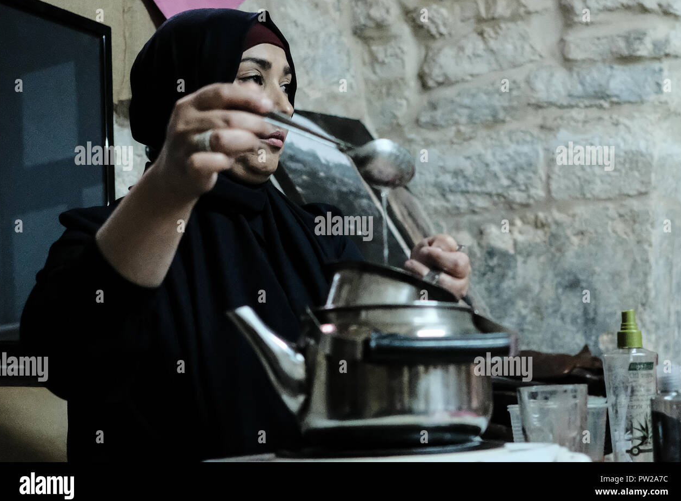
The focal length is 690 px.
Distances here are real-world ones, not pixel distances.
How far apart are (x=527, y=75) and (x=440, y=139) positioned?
24 centimetres

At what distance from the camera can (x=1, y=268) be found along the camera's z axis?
3.17 ft

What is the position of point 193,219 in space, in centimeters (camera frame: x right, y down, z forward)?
(-22, -5, 103)

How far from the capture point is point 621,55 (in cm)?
144

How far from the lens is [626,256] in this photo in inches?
55.9

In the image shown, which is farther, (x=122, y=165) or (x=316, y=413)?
(x=122, y=165)

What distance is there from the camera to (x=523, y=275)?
4.92 feet

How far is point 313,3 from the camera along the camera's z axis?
162cm

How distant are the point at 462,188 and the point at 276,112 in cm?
87

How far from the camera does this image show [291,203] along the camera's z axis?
121 centimetres

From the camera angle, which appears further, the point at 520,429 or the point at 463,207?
the point at 463,207

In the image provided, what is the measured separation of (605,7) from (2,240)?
1.24 metres

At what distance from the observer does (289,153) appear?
1481 mm

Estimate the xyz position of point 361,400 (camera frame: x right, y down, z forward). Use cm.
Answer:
(2, 12, 54)

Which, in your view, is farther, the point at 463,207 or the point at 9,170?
the point at 463,207

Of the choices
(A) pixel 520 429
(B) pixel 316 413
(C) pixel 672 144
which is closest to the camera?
(B) pixel 316 413

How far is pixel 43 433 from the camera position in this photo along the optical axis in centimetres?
104

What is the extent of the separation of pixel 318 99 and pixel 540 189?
1.79 feet

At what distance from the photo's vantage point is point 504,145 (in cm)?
154

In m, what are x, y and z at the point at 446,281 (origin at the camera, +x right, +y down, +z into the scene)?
(0.13, 0.04, 0.88)

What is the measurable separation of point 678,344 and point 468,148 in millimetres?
605

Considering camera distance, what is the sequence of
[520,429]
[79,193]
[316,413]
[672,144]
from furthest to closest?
1. [672,144]
2. [79,193]
3. [520,429]
4. [316,413]

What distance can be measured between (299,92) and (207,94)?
38.5 inches
